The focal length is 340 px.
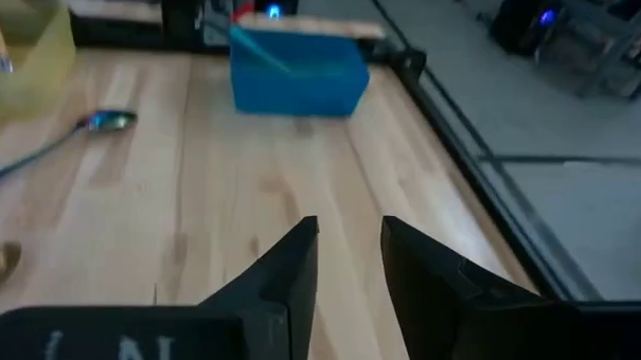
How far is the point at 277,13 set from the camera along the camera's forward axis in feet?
6.26

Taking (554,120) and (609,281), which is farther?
(554,120)

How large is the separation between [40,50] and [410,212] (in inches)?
18.01

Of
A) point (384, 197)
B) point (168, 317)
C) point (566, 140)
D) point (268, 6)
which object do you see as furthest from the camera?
point (566, 140)

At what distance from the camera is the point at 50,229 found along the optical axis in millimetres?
305

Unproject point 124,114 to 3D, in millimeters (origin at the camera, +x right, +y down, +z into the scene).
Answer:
(-233, -78, 409)

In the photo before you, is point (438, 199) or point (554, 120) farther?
point (554, 120)

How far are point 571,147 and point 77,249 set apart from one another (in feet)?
8.51

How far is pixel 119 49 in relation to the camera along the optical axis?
524 millimetres

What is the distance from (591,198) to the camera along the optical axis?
1816mm

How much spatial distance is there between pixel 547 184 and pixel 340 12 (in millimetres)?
2284

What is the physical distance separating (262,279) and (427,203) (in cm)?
36.7

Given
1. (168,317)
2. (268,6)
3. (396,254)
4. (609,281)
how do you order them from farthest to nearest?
1. (268,6)
2. (609,281)
3. (396,254)
4. (168,317)

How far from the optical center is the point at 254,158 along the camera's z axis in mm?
412

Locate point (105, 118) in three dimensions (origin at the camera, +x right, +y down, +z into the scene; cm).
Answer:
(-24.7, -7.1, 39.4)

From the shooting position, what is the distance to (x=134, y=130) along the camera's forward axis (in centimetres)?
40.8

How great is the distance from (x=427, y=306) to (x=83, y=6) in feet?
2.48

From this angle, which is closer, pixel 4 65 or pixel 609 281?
pixel 4 65

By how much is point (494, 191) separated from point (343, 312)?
0.815 feet

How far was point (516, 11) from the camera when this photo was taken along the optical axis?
300.5 centimetres

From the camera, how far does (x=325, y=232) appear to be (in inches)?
13.91

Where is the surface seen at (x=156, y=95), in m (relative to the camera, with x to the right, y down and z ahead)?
(-0.221, -0.114, 0.462)

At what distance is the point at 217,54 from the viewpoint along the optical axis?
0.56 metres
